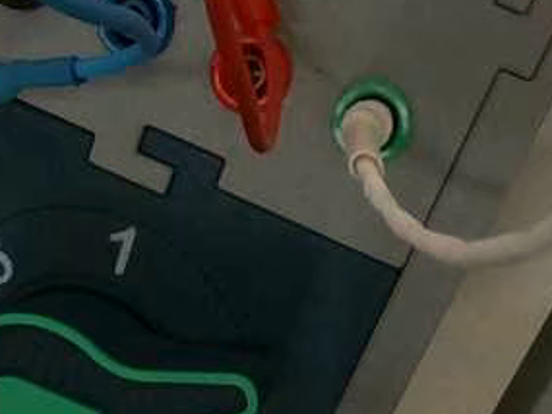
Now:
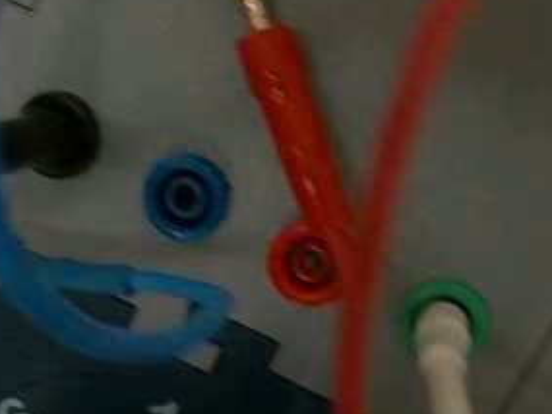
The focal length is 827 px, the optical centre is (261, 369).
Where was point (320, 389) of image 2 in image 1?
[266, 202]
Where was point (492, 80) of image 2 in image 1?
out of view
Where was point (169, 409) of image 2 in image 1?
[128, 234]
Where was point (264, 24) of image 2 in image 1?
out of view
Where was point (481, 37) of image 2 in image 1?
out of view
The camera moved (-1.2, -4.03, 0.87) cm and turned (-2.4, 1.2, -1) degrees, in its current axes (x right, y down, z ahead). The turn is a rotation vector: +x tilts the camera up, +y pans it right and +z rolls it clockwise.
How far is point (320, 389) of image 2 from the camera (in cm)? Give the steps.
In image 1: (266, 202)
Lens distortion: small
Without the rotation = (266, 202) rotated by (2.4, -1.2, 1) degrees = (252, 166)
Disparity in y = 166 - 389 = -223 px
Pixels from centre = 166 - 369 = -203 px
Depth = (focal length * move down - pixels from centre * move ahead) / disparity = (827 * (-4.03) - (-203) * 0.87) / (-223) = (-3332.81 - (-176.61)) / (-223) = -3156.2 / (-223) = 14.2 cm
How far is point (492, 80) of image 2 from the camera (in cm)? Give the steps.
In image 1: out of view, so can't triangulate
Depth by eye: about 11.7 cm
